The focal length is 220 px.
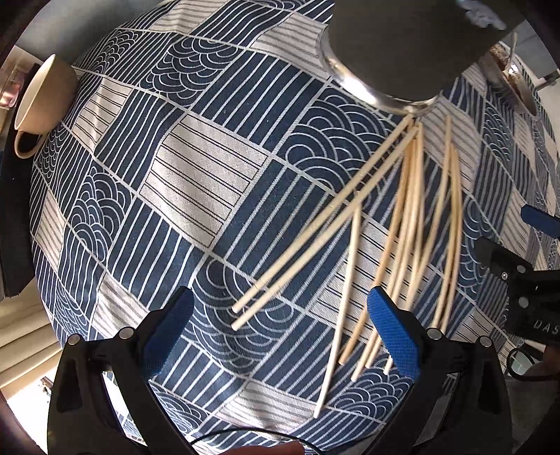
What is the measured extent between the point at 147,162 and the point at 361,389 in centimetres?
25.2

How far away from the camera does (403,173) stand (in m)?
0.130

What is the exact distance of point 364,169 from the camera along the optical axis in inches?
5.08

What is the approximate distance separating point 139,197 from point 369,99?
0.186m

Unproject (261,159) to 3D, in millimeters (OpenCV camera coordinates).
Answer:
(-11, -44, 134)

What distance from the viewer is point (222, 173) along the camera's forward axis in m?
0.134

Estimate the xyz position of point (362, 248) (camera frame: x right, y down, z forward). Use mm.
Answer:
(55, 13, 134)

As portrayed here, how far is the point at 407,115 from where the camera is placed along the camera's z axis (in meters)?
0.129

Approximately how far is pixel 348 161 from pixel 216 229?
0.097m

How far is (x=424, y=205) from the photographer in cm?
13.2

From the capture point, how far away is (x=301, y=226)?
13.5 cm

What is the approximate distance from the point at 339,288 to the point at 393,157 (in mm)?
96

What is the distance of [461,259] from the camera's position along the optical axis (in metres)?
0.133

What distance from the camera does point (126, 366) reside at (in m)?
0.046

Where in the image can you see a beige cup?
[42, 94]
